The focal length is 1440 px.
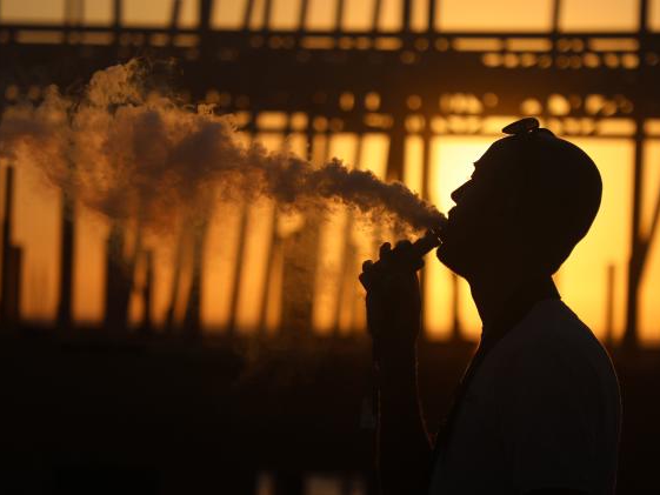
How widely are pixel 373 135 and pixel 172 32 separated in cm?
358

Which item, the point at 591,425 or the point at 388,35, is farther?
the point at 388,35

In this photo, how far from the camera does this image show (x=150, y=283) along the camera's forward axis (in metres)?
23.0

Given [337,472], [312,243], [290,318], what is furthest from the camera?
[290,318]

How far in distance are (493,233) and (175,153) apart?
288 centimetres

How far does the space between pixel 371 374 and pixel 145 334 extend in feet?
65.3

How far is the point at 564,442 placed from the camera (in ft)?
8.45

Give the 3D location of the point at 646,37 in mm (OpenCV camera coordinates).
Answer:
(4181, -2782, 19019)

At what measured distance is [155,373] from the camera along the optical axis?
18506 mm

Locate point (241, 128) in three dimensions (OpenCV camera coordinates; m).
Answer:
(-1.22, -1.64, 19.86)

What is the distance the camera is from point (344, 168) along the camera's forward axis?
16.6 feet

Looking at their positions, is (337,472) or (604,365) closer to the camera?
(604,365)

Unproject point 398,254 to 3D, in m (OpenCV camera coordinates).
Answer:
(0.16, 0.02, 3.40)

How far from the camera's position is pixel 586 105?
1966 cm

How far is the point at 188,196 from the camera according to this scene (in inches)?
236

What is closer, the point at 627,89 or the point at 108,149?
the point at 108,149

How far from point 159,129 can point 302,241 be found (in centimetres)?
588

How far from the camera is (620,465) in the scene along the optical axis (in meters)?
16.7

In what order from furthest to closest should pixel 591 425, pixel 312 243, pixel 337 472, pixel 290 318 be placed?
pixel 290 318
pixel 337 472
pixel 312 243
pixel 591 425

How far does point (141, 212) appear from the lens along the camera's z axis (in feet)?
19.6

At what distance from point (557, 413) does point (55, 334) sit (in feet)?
68.7

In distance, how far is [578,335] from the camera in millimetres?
2737

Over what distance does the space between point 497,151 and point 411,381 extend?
2.00ft
